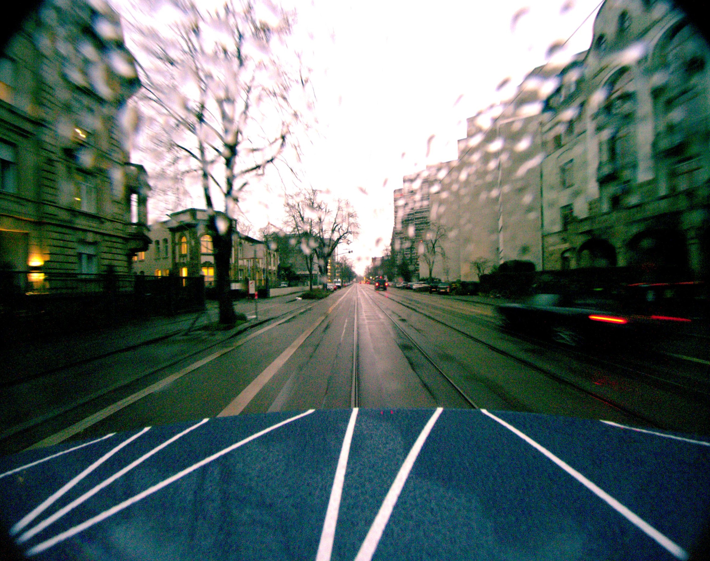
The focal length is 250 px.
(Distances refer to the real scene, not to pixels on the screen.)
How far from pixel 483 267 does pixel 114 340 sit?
36170mm

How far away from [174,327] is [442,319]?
10826 millimetres

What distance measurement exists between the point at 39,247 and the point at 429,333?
1796cm

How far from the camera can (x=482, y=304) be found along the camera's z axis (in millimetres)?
16833

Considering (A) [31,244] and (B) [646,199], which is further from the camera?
(B) [646,199]

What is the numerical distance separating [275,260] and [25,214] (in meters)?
35.3

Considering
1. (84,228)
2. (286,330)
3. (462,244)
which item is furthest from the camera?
(462,244)

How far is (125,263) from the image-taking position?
16140 mm

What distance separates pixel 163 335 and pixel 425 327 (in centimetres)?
893

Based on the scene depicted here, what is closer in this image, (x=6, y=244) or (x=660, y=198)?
(x=6, y=244)

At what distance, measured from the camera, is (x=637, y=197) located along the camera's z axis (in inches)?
579

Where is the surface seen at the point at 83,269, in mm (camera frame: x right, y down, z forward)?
(-15040, -772, 13723)

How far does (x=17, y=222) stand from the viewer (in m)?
11.0

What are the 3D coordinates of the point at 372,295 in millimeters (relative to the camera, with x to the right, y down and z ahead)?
(1797, 1391, 27466)

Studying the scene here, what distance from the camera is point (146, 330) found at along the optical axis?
30.3ft

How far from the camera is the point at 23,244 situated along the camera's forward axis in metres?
11.6

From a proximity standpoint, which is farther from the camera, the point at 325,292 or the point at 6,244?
the point at 325,292

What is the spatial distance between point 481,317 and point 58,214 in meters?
21.0

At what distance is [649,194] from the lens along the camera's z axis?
13985mm

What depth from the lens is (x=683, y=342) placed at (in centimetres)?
405

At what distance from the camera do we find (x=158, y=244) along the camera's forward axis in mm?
30461

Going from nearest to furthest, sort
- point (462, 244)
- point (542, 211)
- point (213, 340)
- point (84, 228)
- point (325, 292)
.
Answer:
point (213, 340)
point (84, 228)
point (542, 211)
point (325, 292)
point (462, 244)

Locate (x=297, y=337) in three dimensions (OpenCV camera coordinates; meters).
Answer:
(-1.86, 1.72, 7.88)
